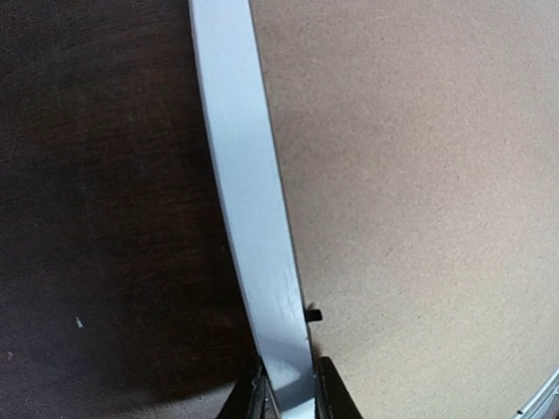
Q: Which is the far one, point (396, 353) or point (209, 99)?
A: point (396, 353)
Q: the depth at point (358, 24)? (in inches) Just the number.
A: 3.5
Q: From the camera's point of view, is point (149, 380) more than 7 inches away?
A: No
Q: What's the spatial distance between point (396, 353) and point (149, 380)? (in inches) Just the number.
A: 3.9
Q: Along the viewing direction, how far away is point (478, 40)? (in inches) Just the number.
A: 4.2
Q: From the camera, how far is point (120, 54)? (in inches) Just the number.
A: 2.7
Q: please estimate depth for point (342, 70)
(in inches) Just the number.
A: 3.5
